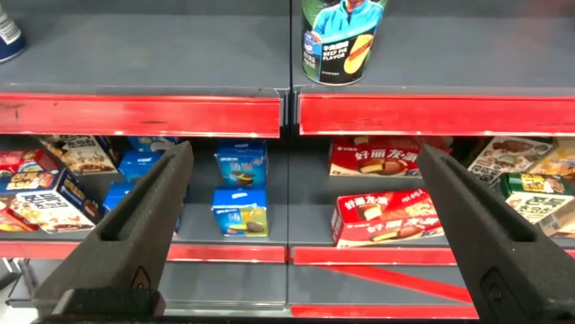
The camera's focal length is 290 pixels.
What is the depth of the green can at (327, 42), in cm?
27.0
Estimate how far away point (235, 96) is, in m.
0.293
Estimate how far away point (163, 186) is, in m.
0.093
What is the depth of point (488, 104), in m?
0.299
